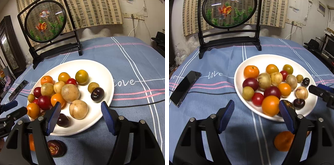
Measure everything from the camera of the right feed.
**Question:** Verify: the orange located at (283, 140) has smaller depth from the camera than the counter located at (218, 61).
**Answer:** yes

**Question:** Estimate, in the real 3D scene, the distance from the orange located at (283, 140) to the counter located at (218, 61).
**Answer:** 343 millimeters

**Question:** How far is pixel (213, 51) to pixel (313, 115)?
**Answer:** 524 millimeters

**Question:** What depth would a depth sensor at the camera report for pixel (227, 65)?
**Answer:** 284 millimeters

